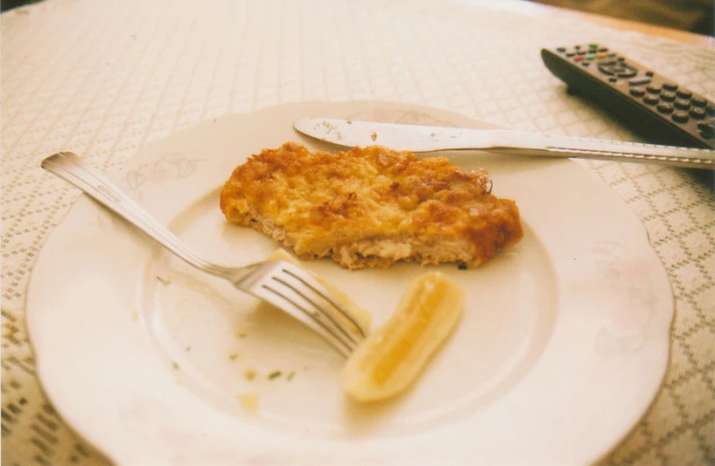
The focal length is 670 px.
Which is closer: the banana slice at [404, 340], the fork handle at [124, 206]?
The banana slice.
